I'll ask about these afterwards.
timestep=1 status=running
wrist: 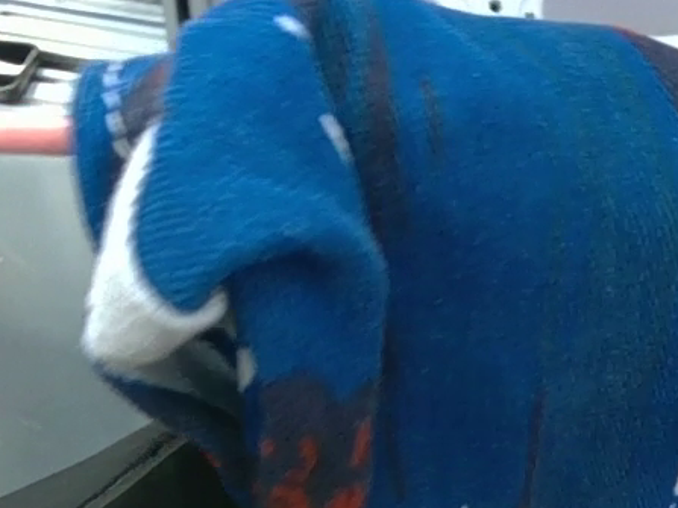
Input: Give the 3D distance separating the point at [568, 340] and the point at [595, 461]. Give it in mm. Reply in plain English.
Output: Roughly 24mm in a straight line.
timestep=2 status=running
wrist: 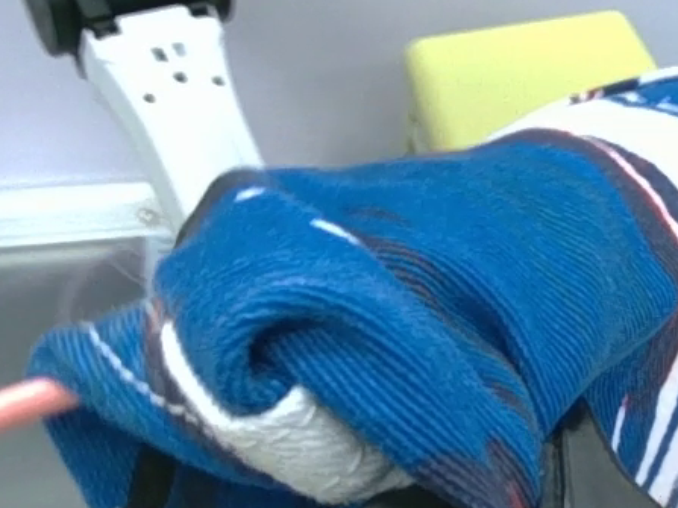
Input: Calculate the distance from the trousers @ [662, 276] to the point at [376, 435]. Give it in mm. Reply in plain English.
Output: Approximately 62mm.
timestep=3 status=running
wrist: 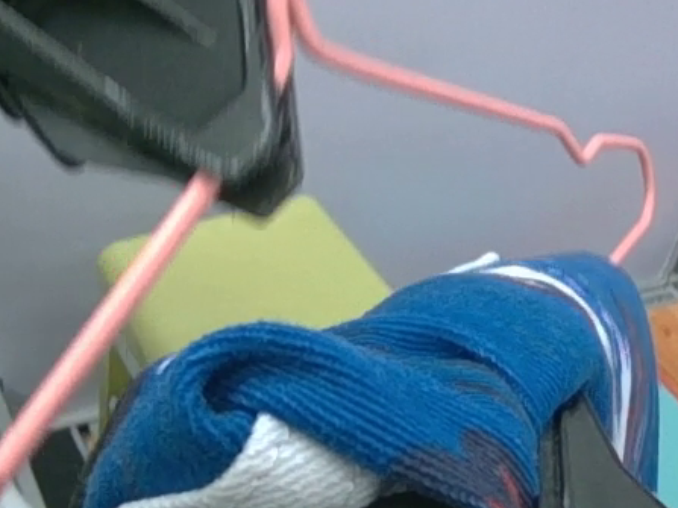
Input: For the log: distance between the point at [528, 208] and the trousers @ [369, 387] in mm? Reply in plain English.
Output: Looks like 847mm.
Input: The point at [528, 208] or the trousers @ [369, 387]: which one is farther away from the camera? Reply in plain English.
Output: The point at [528, 208] lies farther out.
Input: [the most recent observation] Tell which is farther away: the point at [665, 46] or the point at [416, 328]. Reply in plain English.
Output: The more distant is the point at [665, 46].
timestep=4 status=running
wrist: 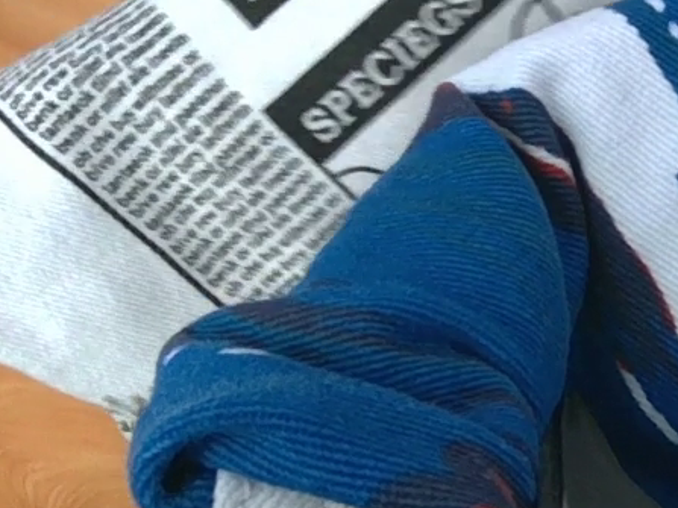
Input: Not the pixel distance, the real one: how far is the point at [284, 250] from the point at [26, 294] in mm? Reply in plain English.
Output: Close to 50mm.
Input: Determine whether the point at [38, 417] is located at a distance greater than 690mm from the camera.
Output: No
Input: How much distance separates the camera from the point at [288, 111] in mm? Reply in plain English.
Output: Roughly 195mm.
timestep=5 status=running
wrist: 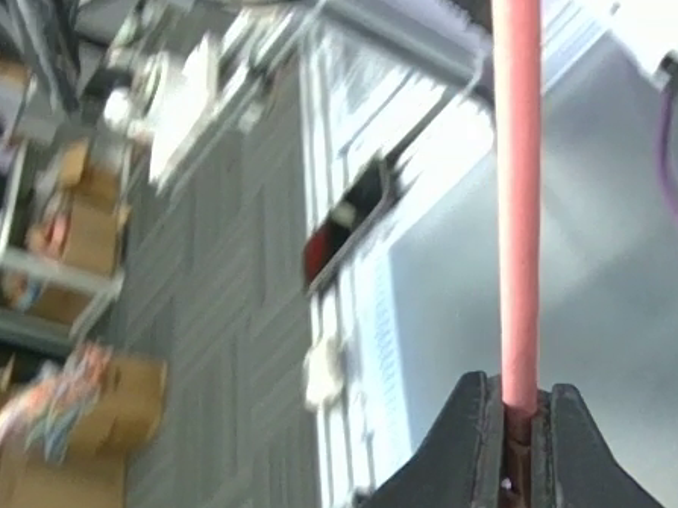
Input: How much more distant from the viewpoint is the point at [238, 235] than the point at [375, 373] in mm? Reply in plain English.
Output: 2732mm farther.
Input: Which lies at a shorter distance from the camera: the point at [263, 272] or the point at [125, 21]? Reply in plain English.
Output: Going with the point at [125, 21].
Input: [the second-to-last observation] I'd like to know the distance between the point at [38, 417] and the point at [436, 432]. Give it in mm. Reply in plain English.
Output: Roughly 328mm.
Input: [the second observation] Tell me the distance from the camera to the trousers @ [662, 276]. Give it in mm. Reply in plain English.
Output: Roughly 138mm from the viewpoint.
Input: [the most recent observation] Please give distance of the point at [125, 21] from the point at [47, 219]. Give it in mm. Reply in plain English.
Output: About 3981mm, straight-line.
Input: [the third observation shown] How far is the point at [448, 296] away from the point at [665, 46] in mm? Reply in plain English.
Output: Around 826mm, point to point.
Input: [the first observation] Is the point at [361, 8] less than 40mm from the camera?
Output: No
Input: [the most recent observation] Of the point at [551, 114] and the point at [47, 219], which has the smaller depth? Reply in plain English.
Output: It's the point at [551, 114].
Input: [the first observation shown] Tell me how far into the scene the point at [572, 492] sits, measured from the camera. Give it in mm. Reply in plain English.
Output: I'd estimate 138mm.
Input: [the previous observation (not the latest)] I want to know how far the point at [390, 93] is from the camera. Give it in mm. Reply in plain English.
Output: About 192mm from the camera.
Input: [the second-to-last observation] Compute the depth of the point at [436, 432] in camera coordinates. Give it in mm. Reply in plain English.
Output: It's about 94mm away.
